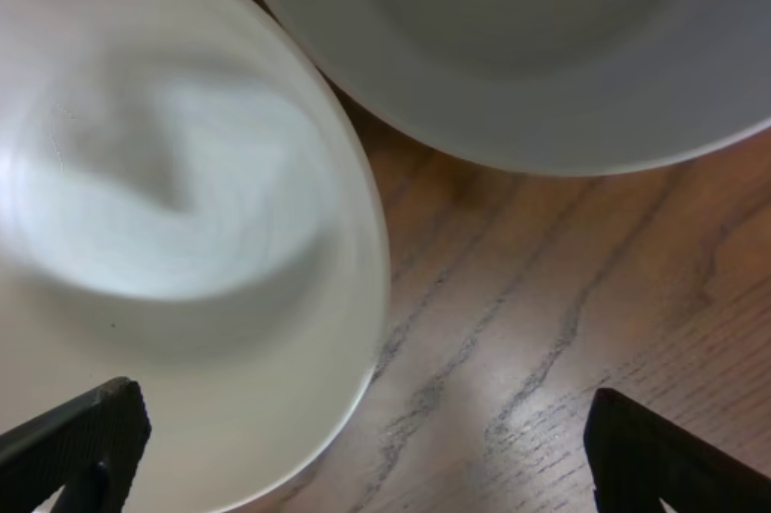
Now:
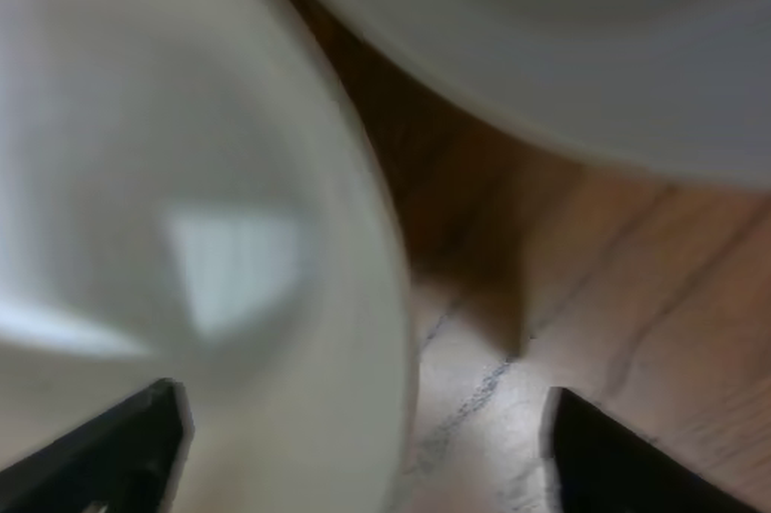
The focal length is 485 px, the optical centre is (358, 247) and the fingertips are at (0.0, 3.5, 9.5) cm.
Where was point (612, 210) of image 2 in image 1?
[550, 202]
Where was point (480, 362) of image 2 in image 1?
[461, 323]
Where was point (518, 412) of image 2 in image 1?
[495, 362]
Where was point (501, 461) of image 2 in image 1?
[486, 403]
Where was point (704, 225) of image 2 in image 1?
[620, 210]
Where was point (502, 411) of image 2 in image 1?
[482, 361]
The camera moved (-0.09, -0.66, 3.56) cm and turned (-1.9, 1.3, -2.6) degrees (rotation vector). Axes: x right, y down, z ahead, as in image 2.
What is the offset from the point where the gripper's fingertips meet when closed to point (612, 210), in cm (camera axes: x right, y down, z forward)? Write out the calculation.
Match in image 1: (550, 202)
Lens distortion: small
Without the rotation = (550, 202) rotated by (1.9, -1.3, 2.6) degrees = (540, 195)
Parallax in x = 540 - 612 = -72 px
Pixels from centre = 540 - 358 = 182 px
Depth = (focal length * move right - pixels from centre * move ahead) / parallax = (485 * (-0.09) - 182 * 3.56) / (-72) = (-43.65 - 647.92) / (-72) = -691.57 / (-72) = 9.6 cm
Right of the camera = (x - centre x) * depth / focal length = (612 - 358) * 9.6 / 485 = 5.0 cm
Down from the camera = (y - centre y) * depth / focal length = (210 - 247) * 9.6 / 485 = -0.7 cm
From the fingertips = (right, down, depth) - fingertips = (5.0, -0.7, 9.6) - (0.0, 3.5, 9.5) = (5.0, -4.2, 0.1) cm
Is that point where the fingertips would close? no
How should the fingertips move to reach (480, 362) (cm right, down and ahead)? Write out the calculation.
Match in image 1: (461, 323)
Lens distortion: small
Without the rotation = (461, 323) rotated by (1.9, -1.3, 2.6) degrees = (446, 311)
Parallax in y = 311 - 362 = -51 px
Pixels from centre = 311 - 247 = 64 px
Depth = (focal length * move down - pixels from centre * move ahead) / parallax = (485 * (-0.66) - 64 * 3.56) / (-51) = (-320.1 - 227.84) / (-51) = -547.94 / (-51) = 10.7 cm
Right of the camera = (x - centre x) * depth / focal length = (480 - 358) * 10.7 / 485 = 2.7 cm
Down from the camera = (y - centre y) * depth / focal length = (362 - 247) * 10.7 / 485 = 2.5 cm
From the fingertips = (right, down, depth) - fingertips = (2.7, 2.5, 10.7) - (0.0, 3.5, 9.5) = (2.7, -1.0, 1.2) cm
Is that point where the fingertips would close? no
